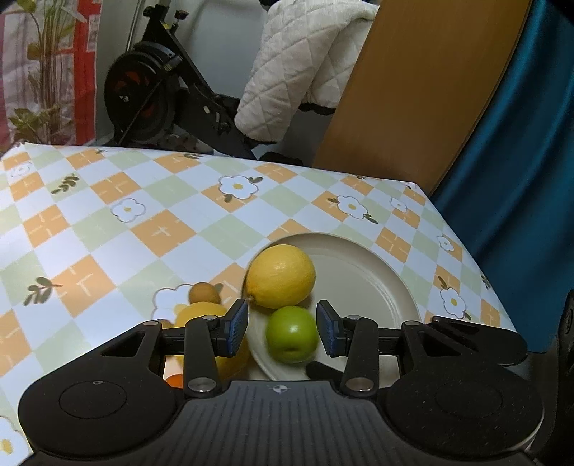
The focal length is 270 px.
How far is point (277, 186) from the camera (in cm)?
39.9
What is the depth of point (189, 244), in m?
0.280
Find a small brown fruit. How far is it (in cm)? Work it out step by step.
Position in the image: (204, 293)
Endpoints: (188, 293), (219, 293)
Apparent span = 219 - 188 = 31 px
Real span ≈ 2.7 cm
Depth = focal length × real span / apparent span = 270 × 2.7 / 31 = 23.5 cm
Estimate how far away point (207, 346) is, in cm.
8.3
